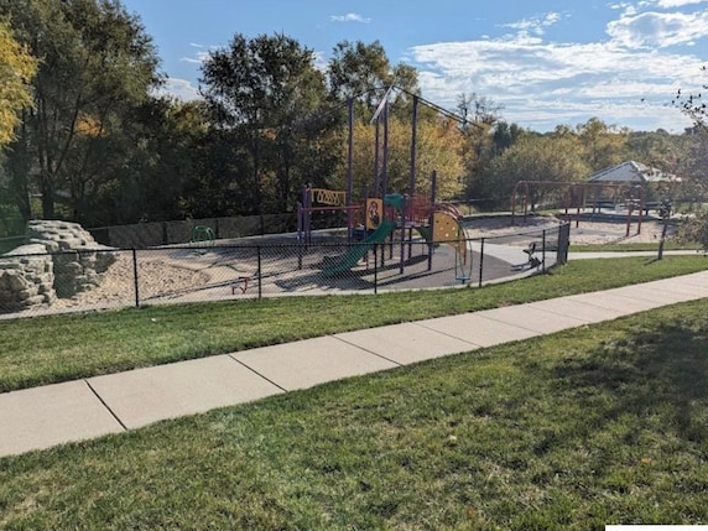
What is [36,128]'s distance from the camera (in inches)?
887

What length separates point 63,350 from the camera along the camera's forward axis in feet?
21.9

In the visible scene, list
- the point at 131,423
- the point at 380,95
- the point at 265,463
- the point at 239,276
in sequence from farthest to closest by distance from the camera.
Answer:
the point at 380,95 → the point at 239,276 → the point at 131,423 → the point at 265,463

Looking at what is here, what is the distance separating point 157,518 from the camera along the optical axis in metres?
3.18

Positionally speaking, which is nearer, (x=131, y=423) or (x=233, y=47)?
(x=131, y=423)

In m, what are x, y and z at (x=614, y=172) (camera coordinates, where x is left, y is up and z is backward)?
(-16.71, 5.95, -35.58)

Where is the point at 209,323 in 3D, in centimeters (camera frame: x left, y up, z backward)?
(208, -84, -812)

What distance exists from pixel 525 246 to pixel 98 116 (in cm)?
1852

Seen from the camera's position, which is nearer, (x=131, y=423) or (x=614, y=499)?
(x=614, y=499)

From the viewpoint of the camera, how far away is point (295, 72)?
28.0m

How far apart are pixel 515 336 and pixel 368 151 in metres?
20.3

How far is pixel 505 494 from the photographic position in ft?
11.1

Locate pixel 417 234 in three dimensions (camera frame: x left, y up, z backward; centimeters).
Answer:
(-269, 130, -2351)

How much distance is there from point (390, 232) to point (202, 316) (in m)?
8.29

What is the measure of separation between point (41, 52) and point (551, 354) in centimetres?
2177

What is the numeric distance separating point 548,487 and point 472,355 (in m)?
3.15

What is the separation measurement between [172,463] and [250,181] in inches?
1034

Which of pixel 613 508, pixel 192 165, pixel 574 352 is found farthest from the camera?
pixel 192 165

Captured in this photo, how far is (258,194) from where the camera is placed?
95.7 ft

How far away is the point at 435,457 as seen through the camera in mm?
3876

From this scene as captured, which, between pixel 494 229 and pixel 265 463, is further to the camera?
pixel 494 229

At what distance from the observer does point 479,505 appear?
3.27 meters

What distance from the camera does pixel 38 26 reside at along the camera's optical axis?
20141mm
